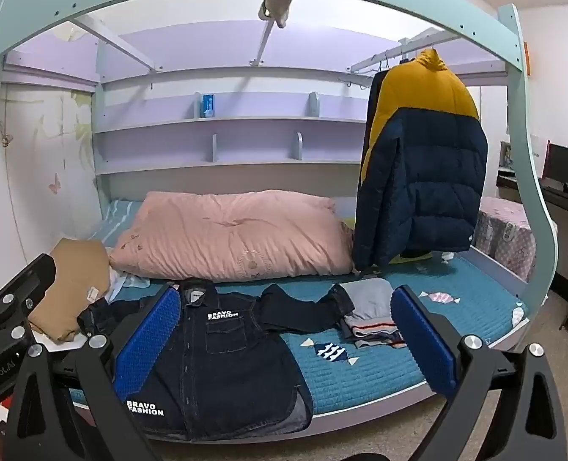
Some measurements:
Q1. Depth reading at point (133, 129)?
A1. The depth is 46.6 in.

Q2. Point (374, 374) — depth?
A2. Close to 22.5 in.

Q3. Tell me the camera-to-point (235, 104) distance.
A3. About 49.6 in from the camera.

